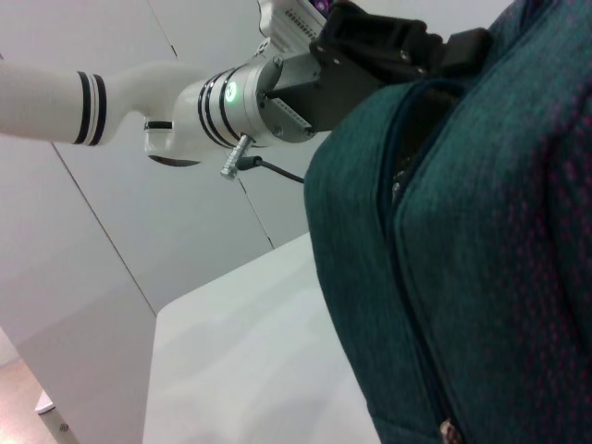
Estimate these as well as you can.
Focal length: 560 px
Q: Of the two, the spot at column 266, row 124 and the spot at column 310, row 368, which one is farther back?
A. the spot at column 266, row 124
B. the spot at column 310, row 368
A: B
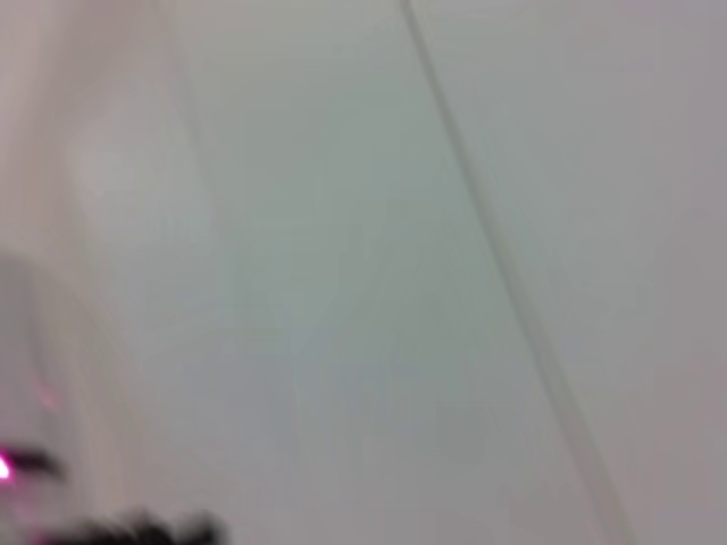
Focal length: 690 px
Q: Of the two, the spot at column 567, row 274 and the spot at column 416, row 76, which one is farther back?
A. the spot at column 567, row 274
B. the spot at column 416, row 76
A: B
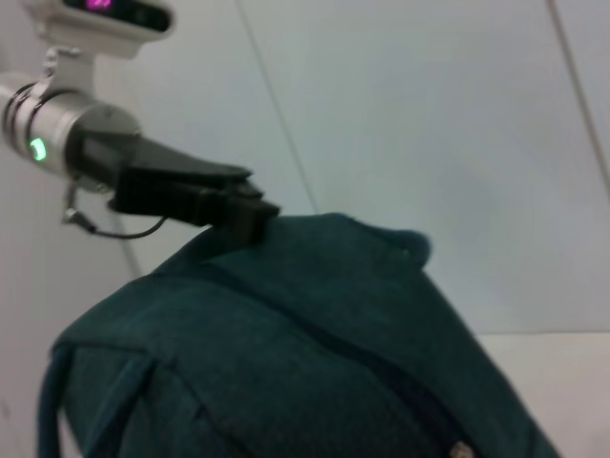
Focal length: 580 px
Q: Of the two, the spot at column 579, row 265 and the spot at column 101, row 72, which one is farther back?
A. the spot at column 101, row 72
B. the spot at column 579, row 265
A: A
